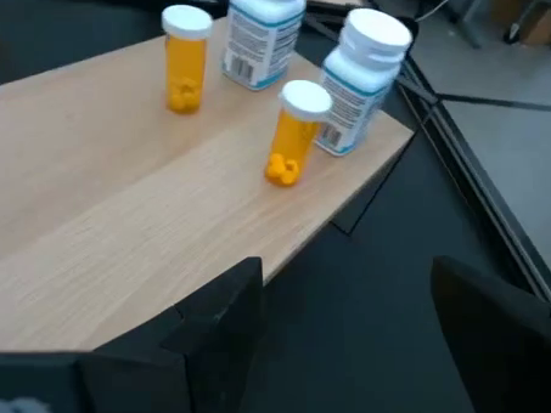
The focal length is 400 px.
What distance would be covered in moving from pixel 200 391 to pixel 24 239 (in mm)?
161

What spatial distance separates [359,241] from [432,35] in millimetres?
2919

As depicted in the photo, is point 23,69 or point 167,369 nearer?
point 167,369

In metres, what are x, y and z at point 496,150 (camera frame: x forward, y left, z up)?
(2.031, -1.204, 0.308)

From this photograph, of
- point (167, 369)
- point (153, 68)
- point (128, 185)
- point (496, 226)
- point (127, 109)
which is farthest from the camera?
point (496, 226)

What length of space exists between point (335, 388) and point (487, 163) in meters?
1.969

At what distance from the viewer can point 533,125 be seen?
89.95 inches

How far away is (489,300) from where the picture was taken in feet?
0.242

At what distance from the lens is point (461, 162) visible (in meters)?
0.511

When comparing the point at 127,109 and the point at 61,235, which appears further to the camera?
the point at 127,109

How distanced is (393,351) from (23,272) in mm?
288

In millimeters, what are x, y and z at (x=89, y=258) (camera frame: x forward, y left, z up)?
(189, 86, -24)

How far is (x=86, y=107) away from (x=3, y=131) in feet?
0.149

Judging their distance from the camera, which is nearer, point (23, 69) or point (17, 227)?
point (17, 227)

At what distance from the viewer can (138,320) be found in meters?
0.175

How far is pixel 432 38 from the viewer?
2766mm

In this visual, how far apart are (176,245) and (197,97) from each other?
0.107 metres

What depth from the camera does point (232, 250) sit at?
0.206 meters

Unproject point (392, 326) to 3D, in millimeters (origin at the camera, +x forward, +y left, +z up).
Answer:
(359, -109, -112)

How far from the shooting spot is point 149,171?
0.228 meters

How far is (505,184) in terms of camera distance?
1860mm

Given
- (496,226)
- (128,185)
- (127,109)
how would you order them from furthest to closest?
(496,226) → (127,109) → (128,185)

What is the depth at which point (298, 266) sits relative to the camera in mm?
381
